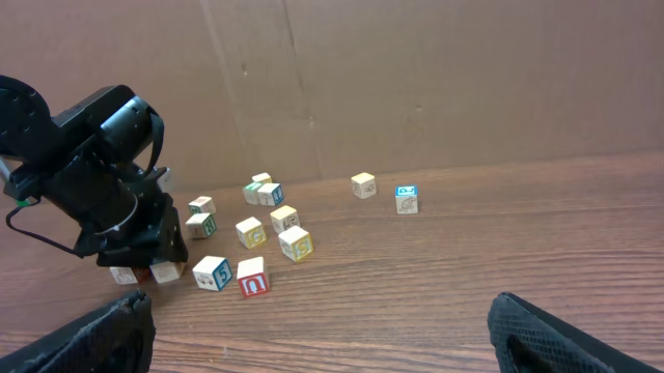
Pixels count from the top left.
1. Putting the blue-faced cube near [407, 191] into the spot the cream cube near [296, 242] currently occupies means moving it which way in the image, right or left?
left
2. If the cream cube near [296, 242] is handed over to where the blue-faced cube near [407, 191] sits, which way does it travel in the image, right or left?
right
